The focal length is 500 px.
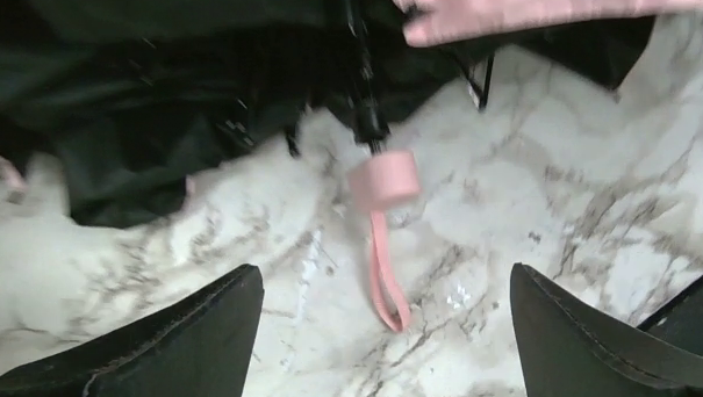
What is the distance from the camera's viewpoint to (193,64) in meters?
0.260

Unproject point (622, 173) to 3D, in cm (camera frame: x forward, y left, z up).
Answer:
(34.0, -19.4, 1.8)

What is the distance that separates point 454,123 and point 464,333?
0.138 meters

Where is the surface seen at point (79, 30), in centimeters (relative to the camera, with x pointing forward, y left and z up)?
(18.5, 9.3, 5.8)

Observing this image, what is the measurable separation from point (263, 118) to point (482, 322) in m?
0.185

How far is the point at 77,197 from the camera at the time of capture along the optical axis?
0.264 m

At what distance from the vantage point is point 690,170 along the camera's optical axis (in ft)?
1.136

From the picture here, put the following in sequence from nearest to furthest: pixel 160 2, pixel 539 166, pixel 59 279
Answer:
pixel 160 2 → pixel 59 279 → pixel 539 166

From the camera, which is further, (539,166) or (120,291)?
(539,166)

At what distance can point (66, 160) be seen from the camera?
26.4 cm

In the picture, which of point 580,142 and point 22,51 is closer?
point 22,51

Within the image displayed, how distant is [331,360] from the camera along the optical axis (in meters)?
0.306

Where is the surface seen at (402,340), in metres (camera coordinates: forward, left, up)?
(0.311, -0.033, -0.089)

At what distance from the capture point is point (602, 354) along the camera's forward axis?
7.6 centimetres

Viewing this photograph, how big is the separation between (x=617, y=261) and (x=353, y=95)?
0.710 ft

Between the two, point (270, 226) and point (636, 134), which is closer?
point (270, 226)

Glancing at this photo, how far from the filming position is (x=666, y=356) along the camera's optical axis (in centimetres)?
7.4

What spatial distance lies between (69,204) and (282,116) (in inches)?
4.63

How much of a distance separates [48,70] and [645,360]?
26.0 cm

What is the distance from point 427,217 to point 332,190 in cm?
6.3

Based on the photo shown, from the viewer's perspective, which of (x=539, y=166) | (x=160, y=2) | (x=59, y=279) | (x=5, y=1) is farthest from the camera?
(x=539, y=166)

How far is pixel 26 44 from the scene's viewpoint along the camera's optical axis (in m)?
0.240

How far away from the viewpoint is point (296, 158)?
318 mm
